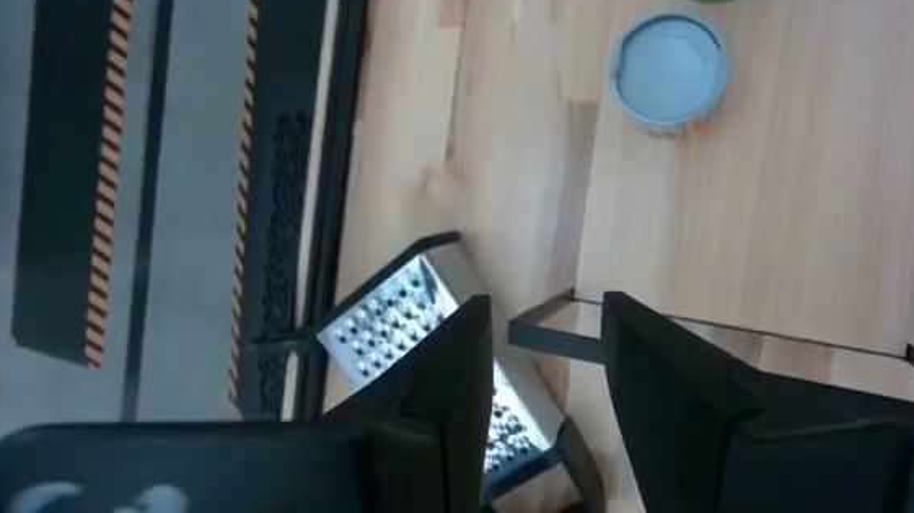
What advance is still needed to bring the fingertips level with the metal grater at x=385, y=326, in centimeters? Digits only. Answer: 24.7
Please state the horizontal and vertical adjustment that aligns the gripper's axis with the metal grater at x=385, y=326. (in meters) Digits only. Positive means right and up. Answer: [-0.094, -0.150]
